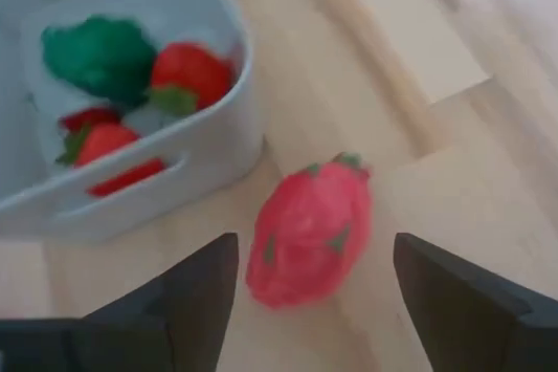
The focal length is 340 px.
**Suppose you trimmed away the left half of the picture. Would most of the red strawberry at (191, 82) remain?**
no

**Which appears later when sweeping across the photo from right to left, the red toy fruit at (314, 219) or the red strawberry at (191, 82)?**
the red strawberry

